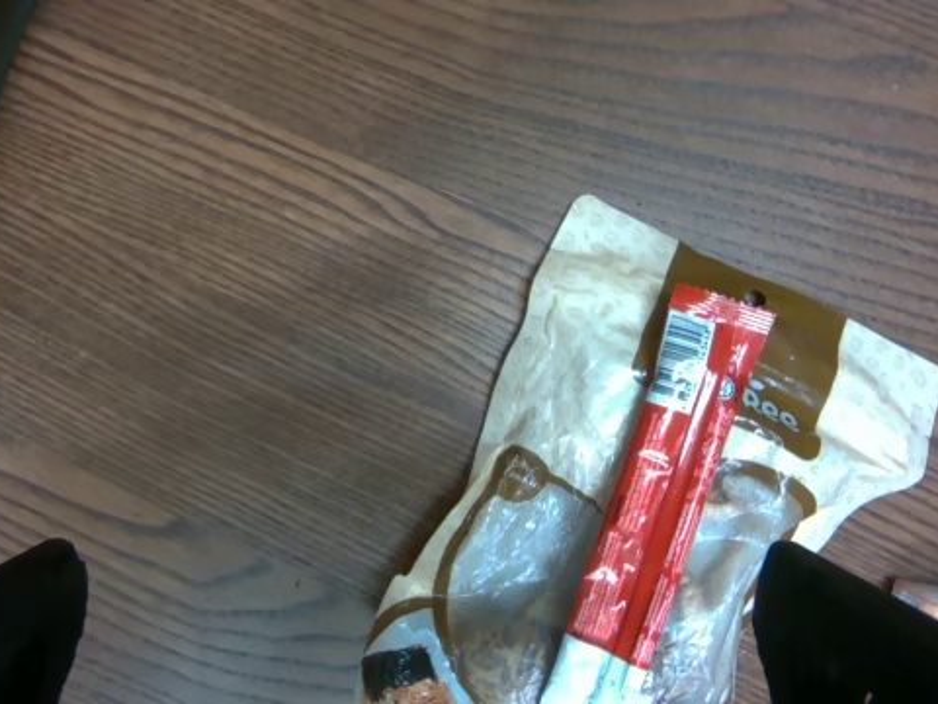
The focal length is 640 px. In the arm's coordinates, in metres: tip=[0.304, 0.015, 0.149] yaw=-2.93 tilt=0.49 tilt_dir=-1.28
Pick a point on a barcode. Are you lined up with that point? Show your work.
Barcode: at (690, 331)
Going straight down, the gripper lands at: (426, 451)
Gap right in the picture ≈ 0.089 m
Gap up in the picture ≈ 0.045 m
Picture right, in the arm's axes = (cos(yaw), sin(yaw)) = (cos(-2.93), sin(-2.93)) = (-0.978, -0.210)
Picture up, in the arm's axes = (-sin(yaw), cos(yaw)) = (0.210, -0.978)
Move = gap right × picture right + gap up × picture up = 0.089 × (-0.978, -0.210) + 0.045 × (0.210, -0.978) = (-0.078, -0.063) m
Goal = tip + move = (0.304, 0.015) + (-0.078, -0.063) = (0.226, -0.048) m
Length of the move = √((-0.078)² + (-0.063)²) = 0.100 m
Lined up (within 0.02 m)? 0.100 ≥ 0.02, so no
